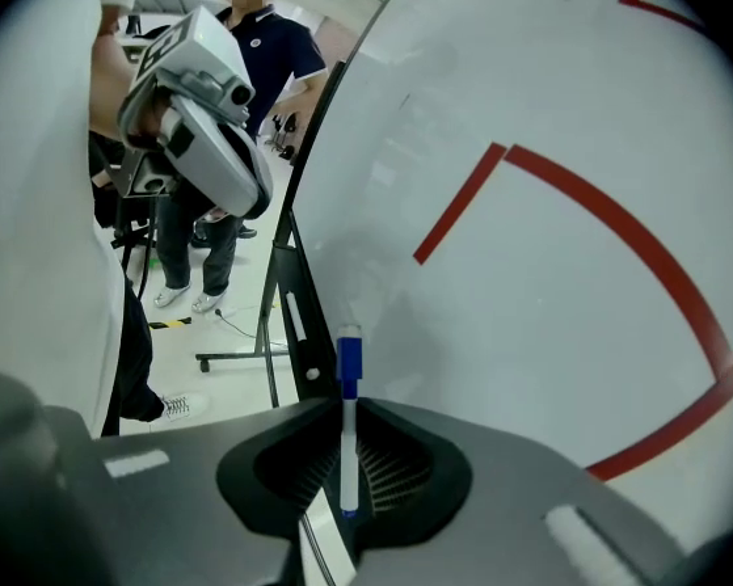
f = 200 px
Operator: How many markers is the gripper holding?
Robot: The gripper is holding one marker.
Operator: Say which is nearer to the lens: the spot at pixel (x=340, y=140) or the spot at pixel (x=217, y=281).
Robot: the spot at pixel (x=340, y=140)
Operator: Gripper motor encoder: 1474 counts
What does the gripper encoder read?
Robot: 1474 counts
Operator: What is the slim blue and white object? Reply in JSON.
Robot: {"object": "marker"}
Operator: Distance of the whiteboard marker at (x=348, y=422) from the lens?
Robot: around 4.1 in
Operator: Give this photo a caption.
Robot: A gripper holds a marker beside a whiteboard with red lines on it, while people stand nearby.
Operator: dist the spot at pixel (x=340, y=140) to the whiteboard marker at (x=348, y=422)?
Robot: around 12.1 in
